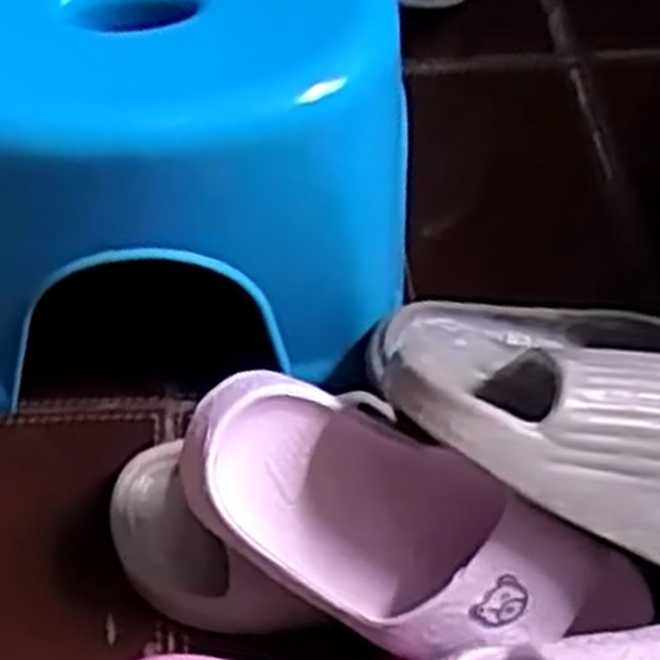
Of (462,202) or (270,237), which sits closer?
(270,237)

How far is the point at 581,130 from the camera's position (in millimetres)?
887

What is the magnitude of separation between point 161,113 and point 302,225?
4.18 inches

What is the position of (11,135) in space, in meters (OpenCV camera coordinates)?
(-0.153, -0.093, 0.544)

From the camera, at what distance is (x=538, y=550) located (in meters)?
0.521

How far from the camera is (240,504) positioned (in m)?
0.507

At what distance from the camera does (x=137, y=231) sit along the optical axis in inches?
22.28

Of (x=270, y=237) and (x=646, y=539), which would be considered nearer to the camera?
(x=646, y=539)

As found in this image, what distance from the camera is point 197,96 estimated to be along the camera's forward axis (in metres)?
0.563

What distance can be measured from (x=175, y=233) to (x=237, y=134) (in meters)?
0.058

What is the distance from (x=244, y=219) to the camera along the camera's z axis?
1.913 ft

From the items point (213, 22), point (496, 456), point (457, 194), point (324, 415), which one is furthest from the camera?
point (457, 194)

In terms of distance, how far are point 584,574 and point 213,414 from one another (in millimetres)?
190

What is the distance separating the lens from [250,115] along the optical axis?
56.1cm

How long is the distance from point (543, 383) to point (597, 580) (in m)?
0.097

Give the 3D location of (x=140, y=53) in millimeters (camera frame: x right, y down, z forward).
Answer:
(-98, -141, 595)

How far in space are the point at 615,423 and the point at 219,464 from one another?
169mm

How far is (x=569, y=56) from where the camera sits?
0.908 meters

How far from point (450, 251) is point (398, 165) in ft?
1.176

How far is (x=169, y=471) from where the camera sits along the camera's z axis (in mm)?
624

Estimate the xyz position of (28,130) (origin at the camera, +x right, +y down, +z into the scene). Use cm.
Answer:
(-14.4, -9.5, 54.1)

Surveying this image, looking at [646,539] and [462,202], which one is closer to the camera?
[646,539]

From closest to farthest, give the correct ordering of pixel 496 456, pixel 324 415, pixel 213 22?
pixel 496 456, pixel 324 415, pixel 213 22
